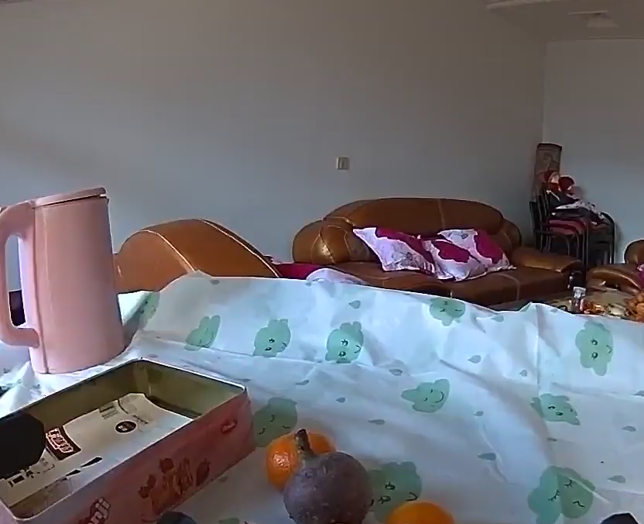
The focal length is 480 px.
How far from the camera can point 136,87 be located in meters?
2.395

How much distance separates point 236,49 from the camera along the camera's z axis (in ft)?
8.843

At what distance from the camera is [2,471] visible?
0.117 m

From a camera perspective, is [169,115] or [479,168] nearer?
[169,115]

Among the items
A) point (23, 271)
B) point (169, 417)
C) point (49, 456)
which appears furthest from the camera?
point (23, 271)

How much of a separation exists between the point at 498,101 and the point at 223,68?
2.615 meters

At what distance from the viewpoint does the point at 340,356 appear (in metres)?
0.525

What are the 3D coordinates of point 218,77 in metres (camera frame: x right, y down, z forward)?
(-0.633, -1.117, 2.659)

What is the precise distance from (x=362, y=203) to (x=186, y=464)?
296.9cm

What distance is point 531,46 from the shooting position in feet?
14.033

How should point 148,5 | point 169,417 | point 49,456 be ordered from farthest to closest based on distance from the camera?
point 148,5
point 169,417
point 49,456

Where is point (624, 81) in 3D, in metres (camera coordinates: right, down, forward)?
(2.760, -1.956, 3.735)

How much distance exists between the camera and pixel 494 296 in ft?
8.993

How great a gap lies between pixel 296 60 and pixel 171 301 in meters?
2.670

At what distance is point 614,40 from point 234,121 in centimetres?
374.5

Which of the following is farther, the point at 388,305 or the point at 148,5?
the point at 148,5

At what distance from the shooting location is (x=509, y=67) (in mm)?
4129

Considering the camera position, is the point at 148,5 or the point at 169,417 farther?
the point at 148,5

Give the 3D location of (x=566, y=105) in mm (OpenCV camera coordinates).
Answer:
(2393, -1752, 4283)

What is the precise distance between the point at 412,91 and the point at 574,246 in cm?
192.8

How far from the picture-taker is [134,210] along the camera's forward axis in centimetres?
248.5

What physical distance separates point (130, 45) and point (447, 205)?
2487 millimetres

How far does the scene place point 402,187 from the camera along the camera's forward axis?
354.9 cm
